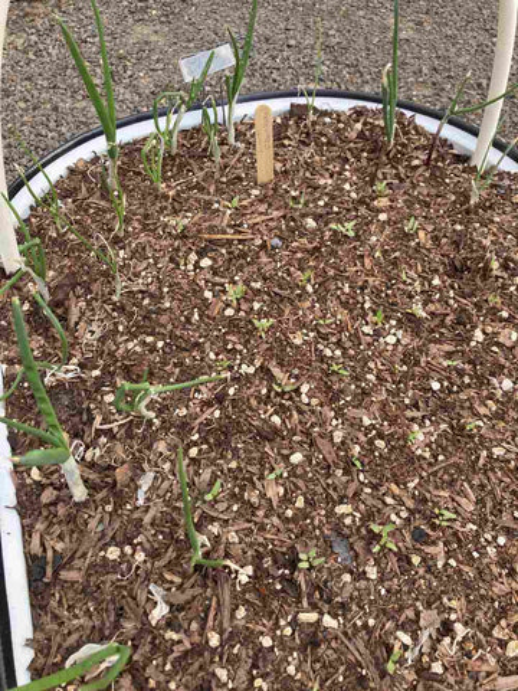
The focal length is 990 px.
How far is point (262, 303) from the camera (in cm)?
94.0
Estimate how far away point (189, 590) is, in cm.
79.3
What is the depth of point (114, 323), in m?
0.922
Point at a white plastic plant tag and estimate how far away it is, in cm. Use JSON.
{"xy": [202, 59], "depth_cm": 99.9}
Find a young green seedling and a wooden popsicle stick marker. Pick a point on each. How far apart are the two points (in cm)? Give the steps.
Young green seedling: at (64, 218), depth ≈ 94.1 cm
Wooden popsicle stick marker: at (264, 143), depth ≈ 97.5 cm
Gap in the image plane ≈ 20.7 cm
Depth gap = 97.5 − 94.1 = 3.4 cm
Distance = √(gap in the image plane² + depth gap²) = √(20.7² + 3.4²) = 21.0 cm
